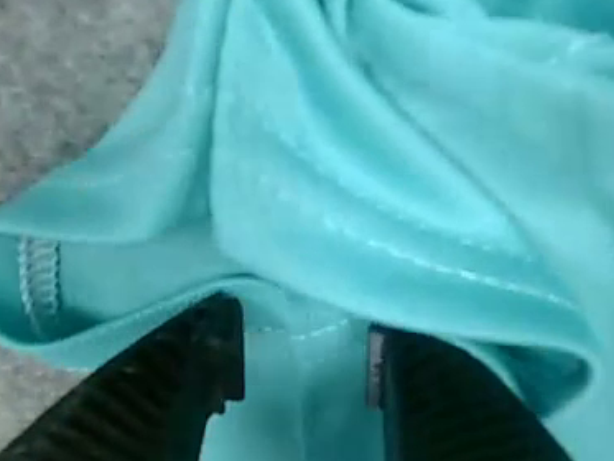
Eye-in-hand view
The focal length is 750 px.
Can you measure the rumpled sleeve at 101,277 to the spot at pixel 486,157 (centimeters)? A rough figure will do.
around 6 cm
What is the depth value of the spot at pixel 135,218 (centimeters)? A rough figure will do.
around 11 cm
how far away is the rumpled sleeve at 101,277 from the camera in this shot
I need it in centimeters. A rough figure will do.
around 12 cm
